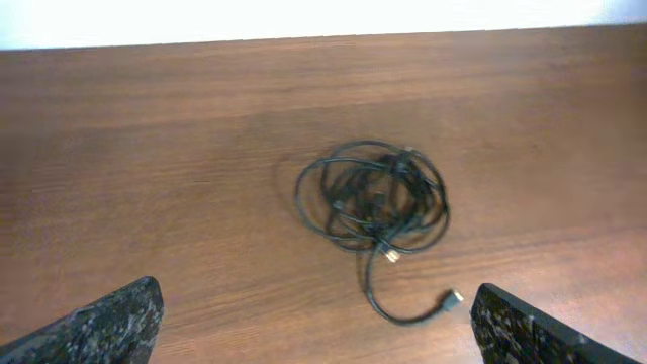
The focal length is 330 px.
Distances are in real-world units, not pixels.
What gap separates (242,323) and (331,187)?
19.8 centimetres

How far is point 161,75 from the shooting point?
0.485 meters

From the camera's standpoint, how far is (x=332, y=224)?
16.74 inches

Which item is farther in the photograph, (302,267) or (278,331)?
(302,267)

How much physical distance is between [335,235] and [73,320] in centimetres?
35.8

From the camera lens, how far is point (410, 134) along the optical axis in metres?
0.500

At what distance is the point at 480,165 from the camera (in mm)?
494

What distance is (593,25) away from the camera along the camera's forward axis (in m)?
0.674

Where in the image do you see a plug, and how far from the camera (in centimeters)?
[452,297], 40.0 centimeters

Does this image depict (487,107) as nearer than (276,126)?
No

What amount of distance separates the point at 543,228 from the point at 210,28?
577 mm

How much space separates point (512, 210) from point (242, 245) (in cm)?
37.8

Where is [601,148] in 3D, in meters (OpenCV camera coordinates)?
(0.460, -0.059, 0.540)

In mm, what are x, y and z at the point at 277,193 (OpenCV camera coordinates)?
(-62, 14, 433)

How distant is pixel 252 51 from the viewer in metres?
0.527

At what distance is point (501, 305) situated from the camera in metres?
0.084

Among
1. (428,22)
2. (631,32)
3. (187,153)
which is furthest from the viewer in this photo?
(631,32)

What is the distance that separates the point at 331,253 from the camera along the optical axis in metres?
0.410
